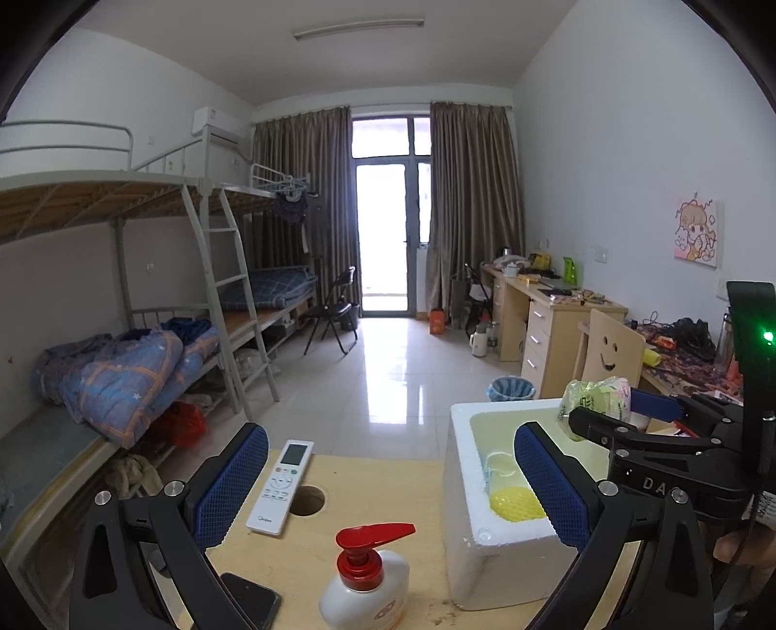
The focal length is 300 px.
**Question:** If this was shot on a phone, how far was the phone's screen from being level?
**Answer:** Roughly 73 deg.

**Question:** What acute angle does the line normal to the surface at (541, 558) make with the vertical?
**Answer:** Roughly 88 deg.

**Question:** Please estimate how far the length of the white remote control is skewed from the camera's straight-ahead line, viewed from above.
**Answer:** Roughly 6 deg.

